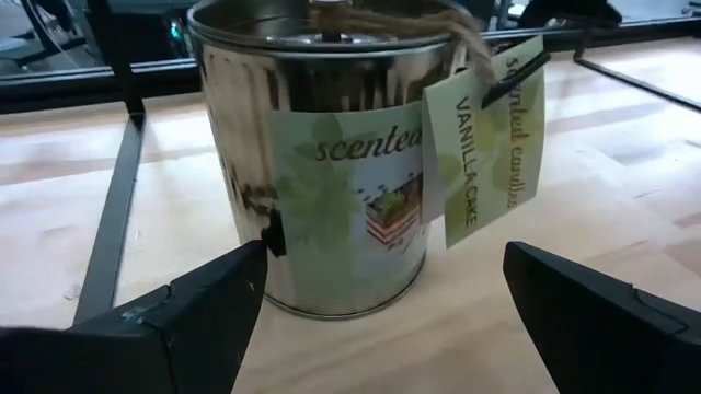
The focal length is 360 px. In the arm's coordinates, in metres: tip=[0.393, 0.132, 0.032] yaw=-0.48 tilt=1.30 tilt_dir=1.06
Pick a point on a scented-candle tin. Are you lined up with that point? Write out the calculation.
Scented-candle tin: pixel (319, 164)
Going straight down, the gripper lands at: (370, 329)
Offset right in the picture ≈ -0.022 m
Offset up in the picture ≈ 0.003 m
Picture right, in the arm's axes = (cos(yaw), sin(yaw)) = (cos(-0.48), sin(-0.48)) = (0.887, -0.462)
Picture up, in the arm's axes = (-sin(yaw), cos(yaw)) = (0.462, 0.887)
Move = offset right · picture right + offset up · picture up = -0.022 · (0.887, -0.462) + 0.003 · (0.462, 0.887) = (-0.018, 0.013) m
New position = tip + move = (0.393, 0.132) + (-0.018, 0.013) = (0.375, 0.145) m
Distance to move = √((-0.018)² + 0.013²) = 0.022 m
Lined up (within 0.02 m)? 0.022 ≥ 0.02, so no
